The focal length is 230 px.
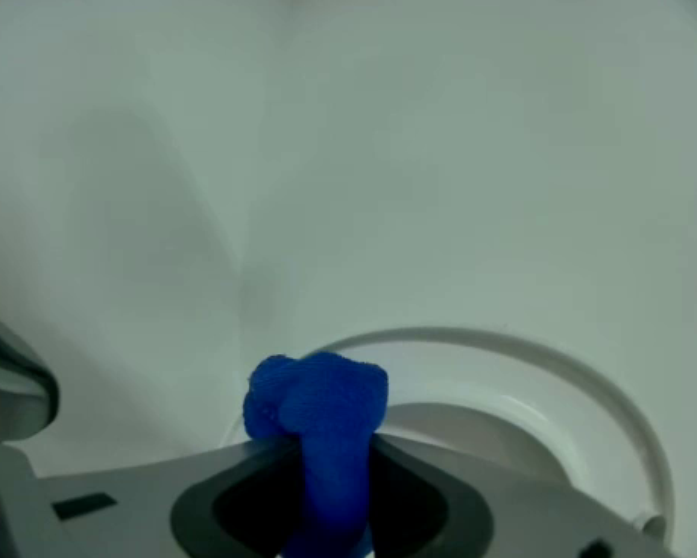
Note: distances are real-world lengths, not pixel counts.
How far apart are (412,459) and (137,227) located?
57.6 cm

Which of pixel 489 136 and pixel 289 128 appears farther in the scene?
pixel 289 128

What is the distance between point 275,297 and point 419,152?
0.436m

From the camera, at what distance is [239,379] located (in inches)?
23.74

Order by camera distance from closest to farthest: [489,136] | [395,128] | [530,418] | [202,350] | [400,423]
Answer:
1. [530,418]
2. [400,423]
3. [489,136]
4. [395,128]
5. [202,350]

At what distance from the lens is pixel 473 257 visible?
344 mm

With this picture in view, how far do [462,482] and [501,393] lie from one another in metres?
0.067

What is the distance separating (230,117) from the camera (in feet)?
1.724

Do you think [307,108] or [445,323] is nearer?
[445,323]

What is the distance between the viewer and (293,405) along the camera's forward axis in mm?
85

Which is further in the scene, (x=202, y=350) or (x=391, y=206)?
(x=202, y=350)

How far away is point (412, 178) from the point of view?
0.401m

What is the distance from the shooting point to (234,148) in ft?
1.812

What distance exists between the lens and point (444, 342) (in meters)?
0.117

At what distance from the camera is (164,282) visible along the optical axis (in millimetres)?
426

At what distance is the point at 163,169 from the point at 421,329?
2.035 feet

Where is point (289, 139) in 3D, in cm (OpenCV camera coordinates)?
(-14.7, -36.9, 55.9)

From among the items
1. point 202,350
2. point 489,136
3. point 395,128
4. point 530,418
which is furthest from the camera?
point 202,350

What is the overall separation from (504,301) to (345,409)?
0.333m

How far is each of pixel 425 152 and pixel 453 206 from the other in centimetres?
11.4

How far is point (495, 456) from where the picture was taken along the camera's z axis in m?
0.091

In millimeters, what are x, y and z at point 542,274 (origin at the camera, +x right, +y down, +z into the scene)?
(286, -17, 289)

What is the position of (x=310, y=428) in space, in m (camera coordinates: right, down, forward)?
(-0.015, 0.059, 0.078)
